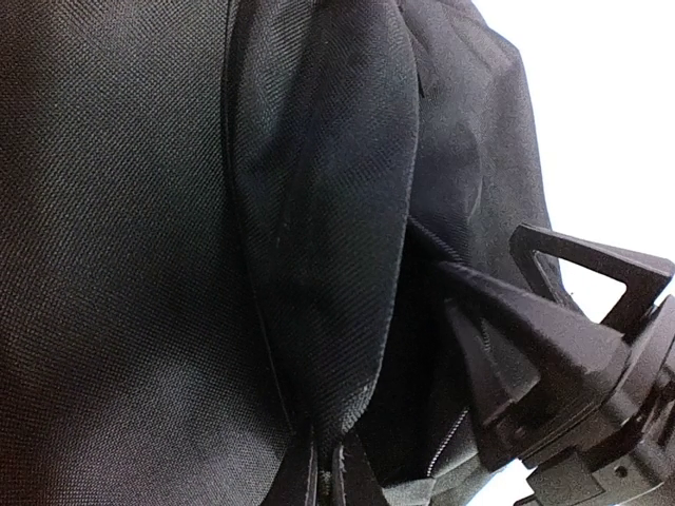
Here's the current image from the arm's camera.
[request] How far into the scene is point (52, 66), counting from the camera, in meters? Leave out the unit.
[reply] 0.070
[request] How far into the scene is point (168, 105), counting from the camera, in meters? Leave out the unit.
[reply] 0.097
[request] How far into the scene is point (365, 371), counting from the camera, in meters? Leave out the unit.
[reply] 0.091
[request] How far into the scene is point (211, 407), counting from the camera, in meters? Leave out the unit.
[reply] 0.107
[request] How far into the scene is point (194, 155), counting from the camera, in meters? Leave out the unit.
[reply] 0.105
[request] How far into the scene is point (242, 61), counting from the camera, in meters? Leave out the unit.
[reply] 0.107
